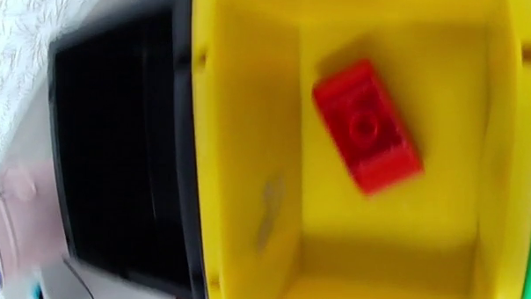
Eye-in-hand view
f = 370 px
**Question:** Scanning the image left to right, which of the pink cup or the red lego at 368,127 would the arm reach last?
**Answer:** the red lego

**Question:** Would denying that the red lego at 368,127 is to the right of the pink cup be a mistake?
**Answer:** yes

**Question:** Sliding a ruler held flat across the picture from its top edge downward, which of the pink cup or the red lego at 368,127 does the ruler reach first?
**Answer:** the red lego

